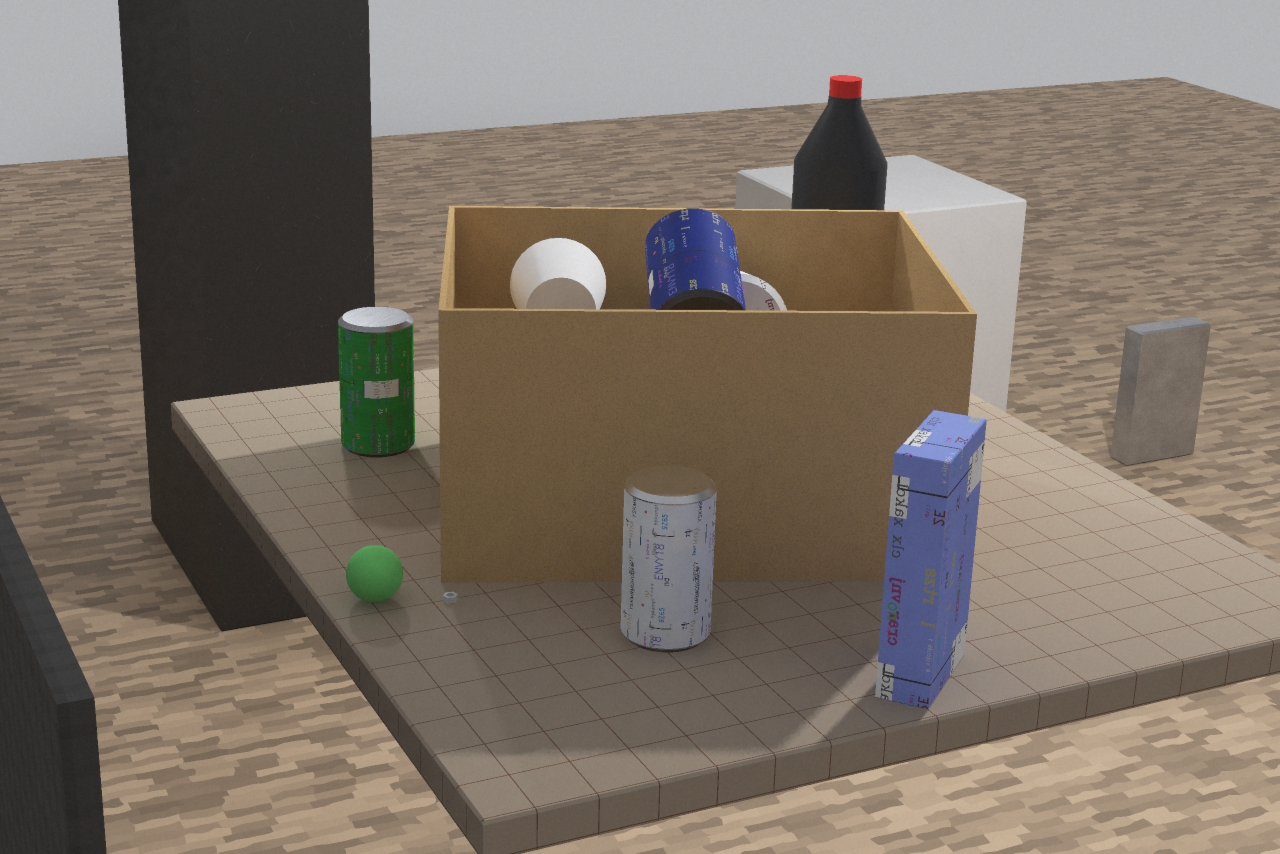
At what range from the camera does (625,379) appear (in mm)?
1501

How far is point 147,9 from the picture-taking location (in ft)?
9.90

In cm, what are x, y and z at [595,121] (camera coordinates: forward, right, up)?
(666.7, -14.8, 101.3)

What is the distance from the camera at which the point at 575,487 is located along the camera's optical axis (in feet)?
5.02

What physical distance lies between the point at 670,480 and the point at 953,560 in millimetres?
209

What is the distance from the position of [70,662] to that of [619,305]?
773 mm

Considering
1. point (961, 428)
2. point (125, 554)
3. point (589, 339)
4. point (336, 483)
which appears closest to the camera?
point (961, 428)

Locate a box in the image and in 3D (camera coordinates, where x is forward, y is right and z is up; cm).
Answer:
(929, 557), at (134.5, 19.4, -8.7)

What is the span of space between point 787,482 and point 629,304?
1.041 feet

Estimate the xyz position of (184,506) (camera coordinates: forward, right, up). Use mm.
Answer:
(3255, -737, -129)

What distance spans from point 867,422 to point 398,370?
0.45m

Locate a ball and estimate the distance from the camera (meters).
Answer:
(374, 573), 1.491 meters

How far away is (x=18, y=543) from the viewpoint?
1263 millimetres

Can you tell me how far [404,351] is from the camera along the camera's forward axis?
176.3 centimetres

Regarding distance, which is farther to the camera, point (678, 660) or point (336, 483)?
point (336, 483)

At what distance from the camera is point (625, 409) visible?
1509 millimetres

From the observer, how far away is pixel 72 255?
5.04 metres

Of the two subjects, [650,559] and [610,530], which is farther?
[610,530]

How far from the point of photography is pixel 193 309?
3.01 meters
